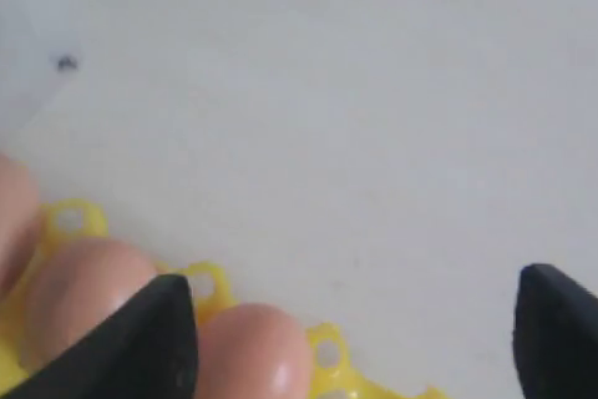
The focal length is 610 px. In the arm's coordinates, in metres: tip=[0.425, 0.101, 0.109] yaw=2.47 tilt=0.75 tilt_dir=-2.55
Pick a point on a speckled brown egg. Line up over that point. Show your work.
Speckled brown egg: at (94, 274)
Going straight down, the gripper lands at: (283, 334)
Offset right in the image ≈ -0.054 m
Offset up in the image ≈ 0.015 m
Image right, in the arm's axes = (cos(yaw), sin(yaw)) = (cos(2.47), sin(2.47)) = (-0.783, 0.622)
Image up, in the arm's axes = (-sin(yaw), cos(yaw)) = (-0.622, -0.783)
Move = offset right · image right + offset up · image up = -0.054 · (-0.783, 0.622) + 0.015 · (-0.622, -0.783) = (0.033, -0.045) m
Target = tip + move = (0.425, 0.101) + (0.033, -0.045) = (0.458, 0.056) m
Length of the move = √(0.033² + (-0.045)²) = 0.056 m
Lined up before moving (within 0.02 m)? 0.056 ≥ 0.02, so no
